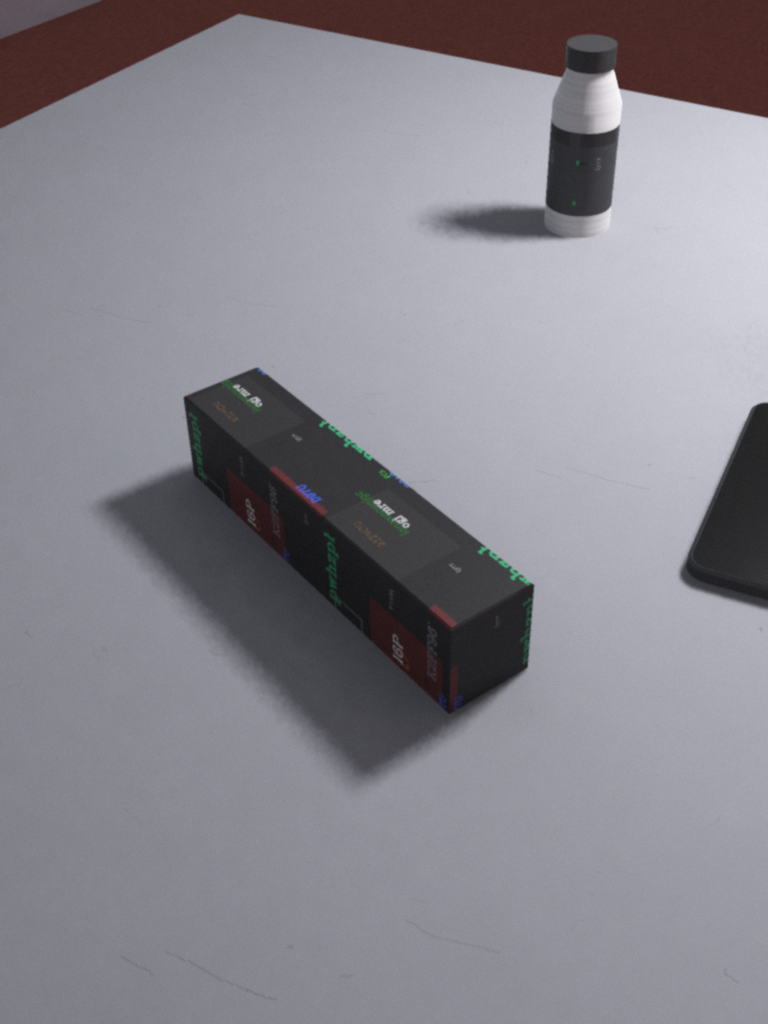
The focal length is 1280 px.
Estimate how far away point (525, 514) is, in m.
0.603
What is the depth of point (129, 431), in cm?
66.0
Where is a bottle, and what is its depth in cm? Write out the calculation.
Pixel: (583, 140)
Opposite edges: (577, 237), (592, 35)
Size in pixels = √((592 − 577)² + (237 − 35)²) = 203 px
Real size ≈ 12.2 cm
Distance from the camera = focal length × real size ÷ size in pixels = 1280 × 12.2 ÷ 203 = 76.9 cm
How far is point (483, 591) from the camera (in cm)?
49.2
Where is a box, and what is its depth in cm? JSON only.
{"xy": [363, 538], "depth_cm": 51.7}
